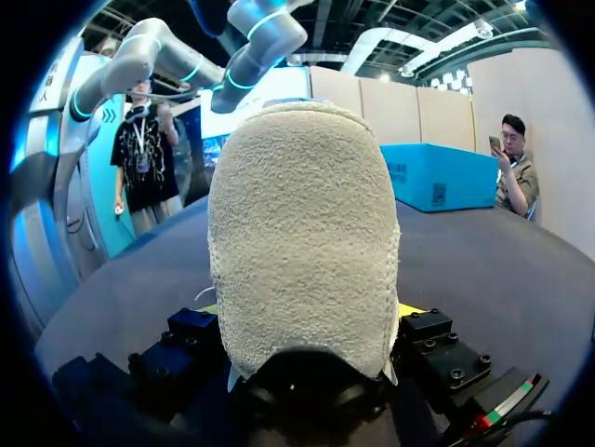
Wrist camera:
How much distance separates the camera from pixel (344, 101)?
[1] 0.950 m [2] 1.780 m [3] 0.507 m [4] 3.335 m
[2]
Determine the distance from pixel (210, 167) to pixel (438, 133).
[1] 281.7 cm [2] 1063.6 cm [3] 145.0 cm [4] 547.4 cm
[1]
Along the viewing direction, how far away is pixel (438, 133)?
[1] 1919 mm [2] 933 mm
[1]
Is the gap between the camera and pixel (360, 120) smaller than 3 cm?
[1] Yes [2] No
[2]
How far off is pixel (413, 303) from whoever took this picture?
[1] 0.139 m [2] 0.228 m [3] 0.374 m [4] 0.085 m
[1]
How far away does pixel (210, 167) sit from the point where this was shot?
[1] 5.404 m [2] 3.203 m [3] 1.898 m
[3]
